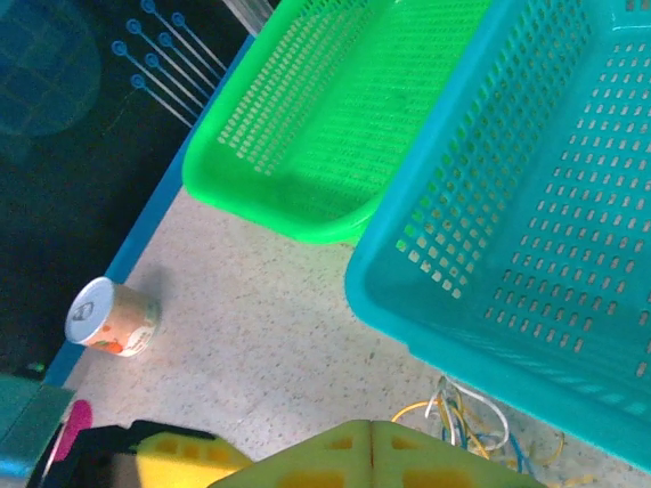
<question>If the paper cup were pushed sideways toward the image's nearest edge, would it go left or right?</question>
<answer>left</answer>
<question>Tapping the paper cup on its right edge sends it which way, toward the centre or away from the centre of the image?</question>
<answer>away from the centre</answer>
